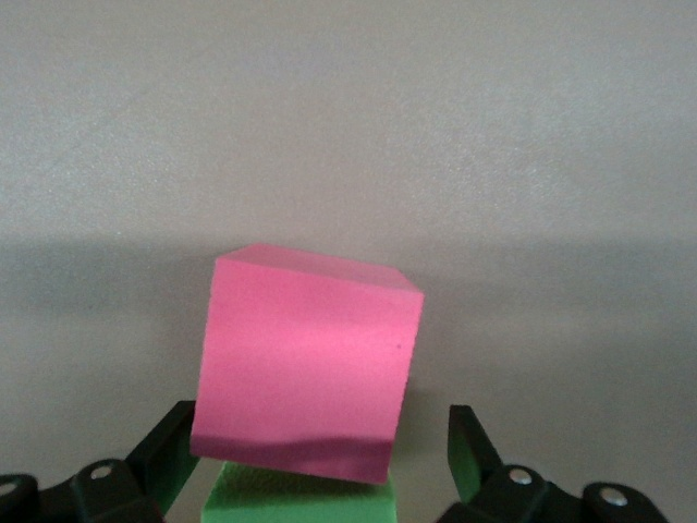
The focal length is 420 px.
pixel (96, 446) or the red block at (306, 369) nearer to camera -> the red block at (306, 369)
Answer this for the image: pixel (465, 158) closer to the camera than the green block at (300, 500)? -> no
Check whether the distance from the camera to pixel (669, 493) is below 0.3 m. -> yes
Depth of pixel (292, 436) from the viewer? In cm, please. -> around 11.8 cm
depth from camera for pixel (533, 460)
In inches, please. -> around 7.4 in
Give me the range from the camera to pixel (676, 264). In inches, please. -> around 7.1 in
